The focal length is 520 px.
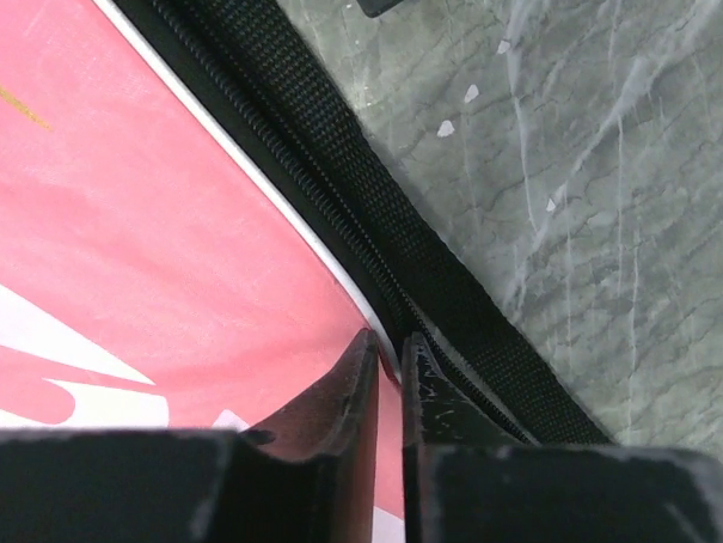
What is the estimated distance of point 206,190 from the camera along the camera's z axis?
0.140 m

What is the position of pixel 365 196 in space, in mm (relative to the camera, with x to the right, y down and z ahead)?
(1, -20, 142)

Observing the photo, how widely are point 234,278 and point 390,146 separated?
5.7 cm

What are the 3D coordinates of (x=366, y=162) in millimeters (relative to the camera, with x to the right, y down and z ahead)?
(2, -29, 138)

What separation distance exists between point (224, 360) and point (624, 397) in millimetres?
126

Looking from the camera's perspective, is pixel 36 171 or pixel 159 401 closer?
pixel 36 171

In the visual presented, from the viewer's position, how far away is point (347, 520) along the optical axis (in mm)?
62

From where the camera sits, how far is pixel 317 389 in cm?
9.8

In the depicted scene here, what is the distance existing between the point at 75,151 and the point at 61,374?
2.76 inches

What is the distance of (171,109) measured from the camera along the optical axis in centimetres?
13.3

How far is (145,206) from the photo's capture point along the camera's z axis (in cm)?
14.3

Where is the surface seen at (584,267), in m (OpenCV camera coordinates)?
(0.064, -0.001, 0.142)

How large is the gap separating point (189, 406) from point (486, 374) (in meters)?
0.094

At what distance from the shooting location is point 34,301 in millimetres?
157

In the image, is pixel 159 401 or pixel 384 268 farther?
pixel 159 401

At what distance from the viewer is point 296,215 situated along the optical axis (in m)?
0.134

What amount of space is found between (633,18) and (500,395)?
0.365 ft

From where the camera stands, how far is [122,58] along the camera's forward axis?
0.129 metres

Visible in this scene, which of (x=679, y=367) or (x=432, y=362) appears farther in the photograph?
(x=679, y=367)

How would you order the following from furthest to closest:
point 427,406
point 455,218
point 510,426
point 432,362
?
point 510,426
point 455,218
point 432,362
point 427,406

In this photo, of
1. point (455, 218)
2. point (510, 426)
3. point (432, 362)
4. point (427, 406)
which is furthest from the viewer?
point (510, 426)

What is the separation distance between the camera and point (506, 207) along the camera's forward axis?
13.9 cm

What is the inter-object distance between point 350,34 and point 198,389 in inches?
4.43
